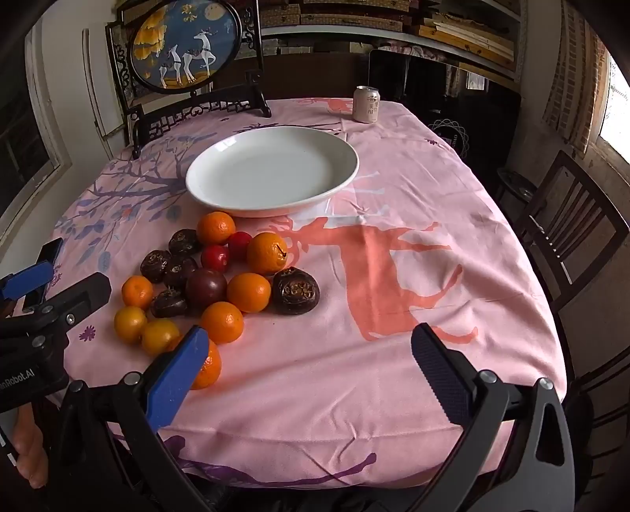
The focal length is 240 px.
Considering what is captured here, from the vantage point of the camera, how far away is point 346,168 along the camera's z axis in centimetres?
32.9

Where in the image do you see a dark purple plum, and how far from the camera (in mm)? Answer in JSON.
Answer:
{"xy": [206, 288], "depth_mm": 193}

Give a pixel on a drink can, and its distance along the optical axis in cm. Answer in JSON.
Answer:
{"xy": [366, 104], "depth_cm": 47.8}

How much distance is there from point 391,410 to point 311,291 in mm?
121

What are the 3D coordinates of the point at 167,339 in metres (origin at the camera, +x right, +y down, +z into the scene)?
(-0.118, 0.067, 0.164)

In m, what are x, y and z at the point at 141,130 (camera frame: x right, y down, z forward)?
(-0.464, -0.346, 0.467)

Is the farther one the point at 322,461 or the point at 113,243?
the point at 113,243

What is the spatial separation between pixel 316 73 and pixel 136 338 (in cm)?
130.2

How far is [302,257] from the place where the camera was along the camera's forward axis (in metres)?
0.253

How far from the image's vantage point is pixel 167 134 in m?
0.529

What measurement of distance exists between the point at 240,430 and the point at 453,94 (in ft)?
9.712

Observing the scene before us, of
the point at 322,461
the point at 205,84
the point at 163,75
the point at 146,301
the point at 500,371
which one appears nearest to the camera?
the point at 322,461

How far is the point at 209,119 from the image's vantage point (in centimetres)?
57.1

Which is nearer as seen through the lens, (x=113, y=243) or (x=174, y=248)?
(x=174, y=248)

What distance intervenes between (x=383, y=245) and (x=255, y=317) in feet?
0.495

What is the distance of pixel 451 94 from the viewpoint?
5.980 feet

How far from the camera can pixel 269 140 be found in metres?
0.405

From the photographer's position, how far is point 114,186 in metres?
0.384

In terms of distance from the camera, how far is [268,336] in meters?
0.198

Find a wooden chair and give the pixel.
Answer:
(567, 232)
